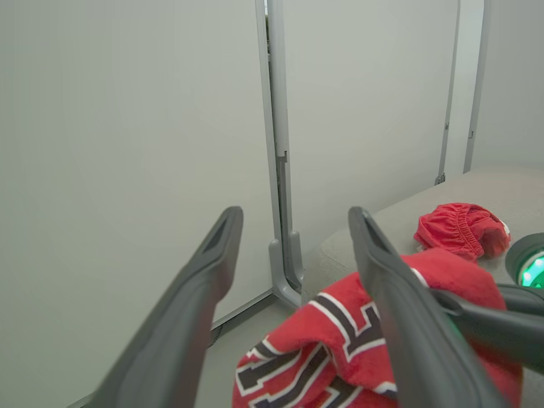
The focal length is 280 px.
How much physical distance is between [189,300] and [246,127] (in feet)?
2.202

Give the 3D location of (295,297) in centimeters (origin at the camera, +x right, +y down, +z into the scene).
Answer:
(7.5, 29.0, 86.7)

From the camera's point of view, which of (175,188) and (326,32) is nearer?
(175,188)

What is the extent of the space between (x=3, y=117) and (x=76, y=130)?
97 millimetres

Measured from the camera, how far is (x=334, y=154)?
91.2 centimetres

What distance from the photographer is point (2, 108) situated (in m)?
0.452

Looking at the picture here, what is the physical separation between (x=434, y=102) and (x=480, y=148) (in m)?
0.299

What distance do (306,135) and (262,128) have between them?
159 mm

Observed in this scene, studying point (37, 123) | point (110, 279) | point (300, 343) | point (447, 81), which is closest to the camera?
point (300, 343)

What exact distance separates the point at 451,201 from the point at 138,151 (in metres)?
0.761

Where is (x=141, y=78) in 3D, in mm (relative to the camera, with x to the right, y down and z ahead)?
(-249, -242, 550)

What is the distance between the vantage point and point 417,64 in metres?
1.044

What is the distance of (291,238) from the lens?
89.7 centimetres

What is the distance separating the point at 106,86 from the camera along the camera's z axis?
0.522m

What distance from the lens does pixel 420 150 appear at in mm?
1234

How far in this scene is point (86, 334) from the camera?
24.09 inches

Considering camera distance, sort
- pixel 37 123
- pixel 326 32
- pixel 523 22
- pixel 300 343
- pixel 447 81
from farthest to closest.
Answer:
1. pixel 447 81
2. pixel 523 22
3. pixel 326 32
4. pixel 37 123
5. pixel 300 343

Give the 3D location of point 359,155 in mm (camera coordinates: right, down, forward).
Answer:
(323, -179, 987)

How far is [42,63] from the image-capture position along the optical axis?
1.521 ft

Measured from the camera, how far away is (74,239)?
557 mm

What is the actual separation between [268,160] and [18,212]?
51.8 cm

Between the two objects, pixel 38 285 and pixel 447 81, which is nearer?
pixel 38 285

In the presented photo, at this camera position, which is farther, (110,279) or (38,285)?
(110,279)
